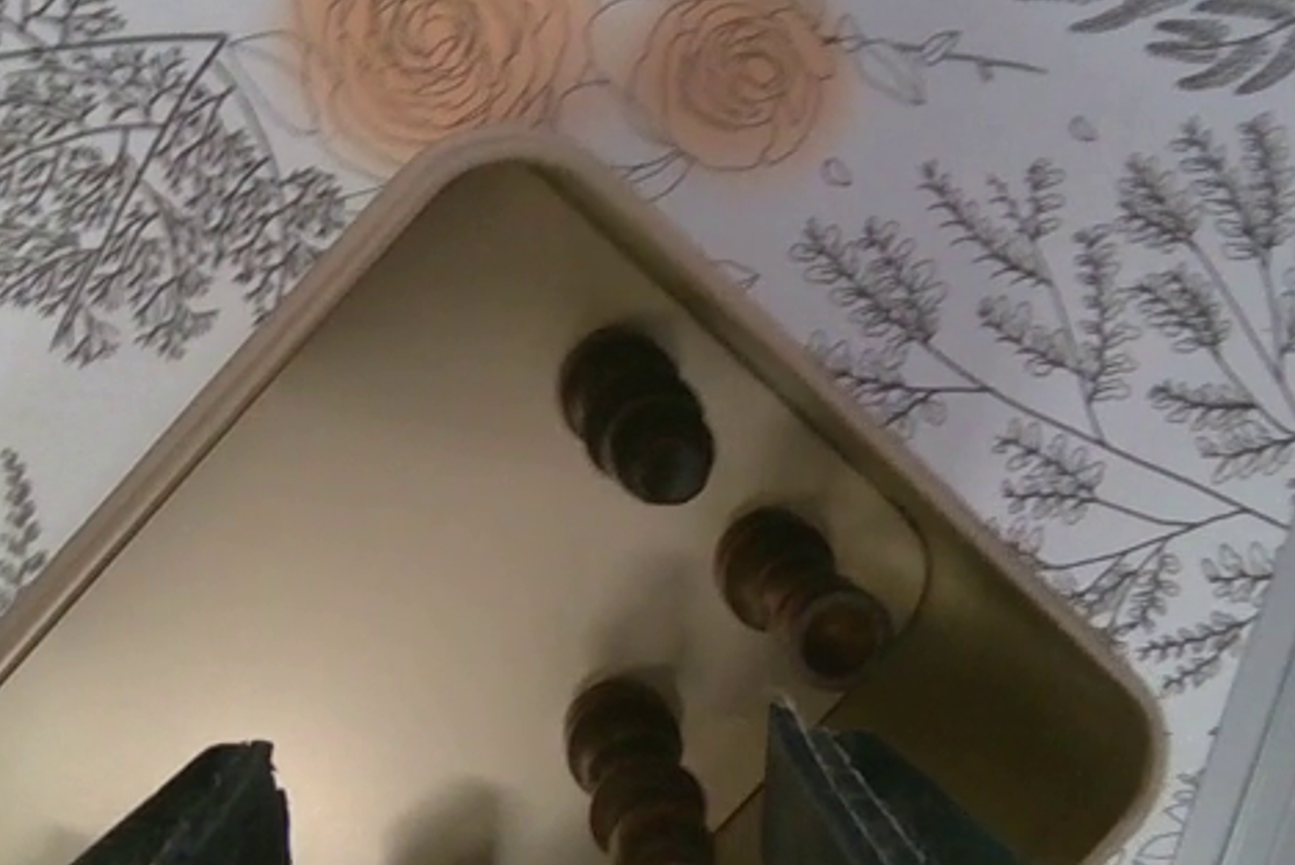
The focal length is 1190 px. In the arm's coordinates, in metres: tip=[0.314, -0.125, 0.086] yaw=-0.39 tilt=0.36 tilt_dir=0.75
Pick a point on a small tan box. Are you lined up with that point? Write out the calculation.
Small tan box: at (363, 573)
Going straight down, the gripper lands at: (477, 559)
Gap right in the picture ≈ -0.016 m
Gap up in the picture ≈ -0.001 m
Picture right, in the arm's axes = (cos(yaw), sin(yaw)) = (cos(-0.39), sin(-0.39)) = (0.925, -0.380)
Picture up, in the arm's axes = (-sin(yaw), cos(yaw)) = (0.380, 0.925)
Move = gap right × picture right + gap up × picture up = -0.016 × (0.925, -0.380) + (-0.001) × (0.380, 0.925) = (-0.015, 0.005) m
Goal = tip + move = (0.314, -0.125) + (-0.015, 0.005) = (0.299, -0.120) m
Length of the move = √((-0.015)² + 0.005²) = 0.016 m
Lined up (within 0.02 m)? 0.016 < 0.02, so yes
